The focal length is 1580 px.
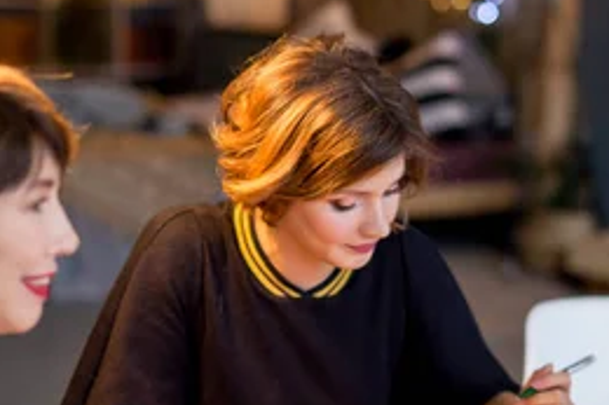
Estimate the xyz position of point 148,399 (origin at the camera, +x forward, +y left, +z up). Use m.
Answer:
(2.02, 0.20, -0.25)

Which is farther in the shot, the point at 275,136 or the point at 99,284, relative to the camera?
the point at 99,284

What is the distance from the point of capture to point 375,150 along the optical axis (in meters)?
1.99

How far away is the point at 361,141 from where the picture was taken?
6.51ft

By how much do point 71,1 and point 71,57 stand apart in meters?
0.31

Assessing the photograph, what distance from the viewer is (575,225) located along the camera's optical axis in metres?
6.48

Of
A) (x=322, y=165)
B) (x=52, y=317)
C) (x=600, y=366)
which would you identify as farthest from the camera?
(x=52, y=317)

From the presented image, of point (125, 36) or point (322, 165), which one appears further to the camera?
point (125, 36)

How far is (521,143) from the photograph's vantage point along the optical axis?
6.94m

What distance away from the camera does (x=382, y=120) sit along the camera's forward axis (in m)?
2.01

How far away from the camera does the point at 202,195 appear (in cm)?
620

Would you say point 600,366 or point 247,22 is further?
point 247,22

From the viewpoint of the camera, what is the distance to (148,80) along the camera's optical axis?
9.22 meters

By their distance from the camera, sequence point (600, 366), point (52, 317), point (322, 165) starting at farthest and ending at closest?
point (52, 317) > point (600, 366) > point (322, 165)

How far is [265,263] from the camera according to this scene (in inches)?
85.0

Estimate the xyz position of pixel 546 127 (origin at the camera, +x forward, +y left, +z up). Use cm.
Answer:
(683, -105, 32)

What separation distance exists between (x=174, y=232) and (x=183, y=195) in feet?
13.3

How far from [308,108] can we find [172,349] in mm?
371

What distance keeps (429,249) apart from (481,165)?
4.57 metres

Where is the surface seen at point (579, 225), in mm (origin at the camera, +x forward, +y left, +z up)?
(6485, -1136, -96)

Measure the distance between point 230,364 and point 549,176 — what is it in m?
4.65

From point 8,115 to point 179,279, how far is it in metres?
0.89

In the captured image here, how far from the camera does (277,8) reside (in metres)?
9.16
